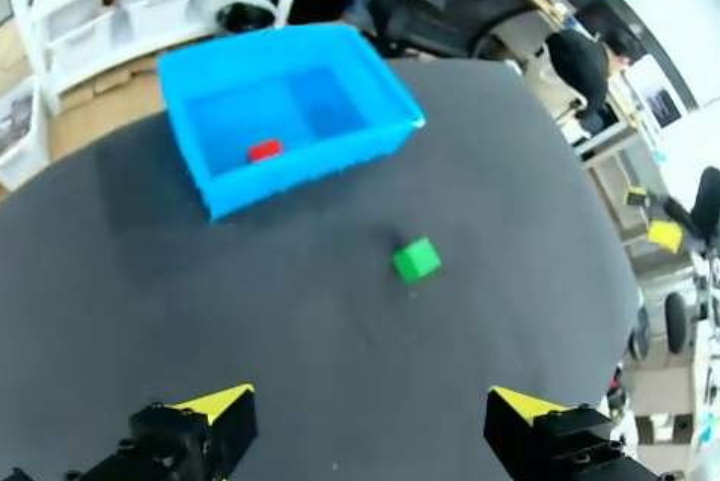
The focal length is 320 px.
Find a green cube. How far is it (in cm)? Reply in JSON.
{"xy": [416, 260], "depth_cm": 30.1}
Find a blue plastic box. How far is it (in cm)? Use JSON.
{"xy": [314, 166], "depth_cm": 27.6}
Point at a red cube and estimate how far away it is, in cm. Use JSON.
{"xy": [264, 151], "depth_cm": 26.1}
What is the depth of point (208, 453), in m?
0.076
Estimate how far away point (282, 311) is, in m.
0.265
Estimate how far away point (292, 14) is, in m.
1.220
